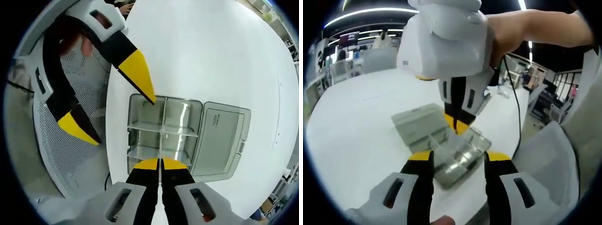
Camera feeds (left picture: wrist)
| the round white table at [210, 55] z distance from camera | 16.9 cm |
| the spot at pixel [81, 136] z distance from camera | 7.4 cm |
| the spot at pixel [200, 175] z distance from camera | 16.1 cm |
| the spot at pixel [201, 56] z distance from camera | 17.4 cm |
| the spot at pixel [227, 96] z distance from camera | 16.9 cm |
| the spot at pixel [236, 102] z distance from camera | 16.4 cm |
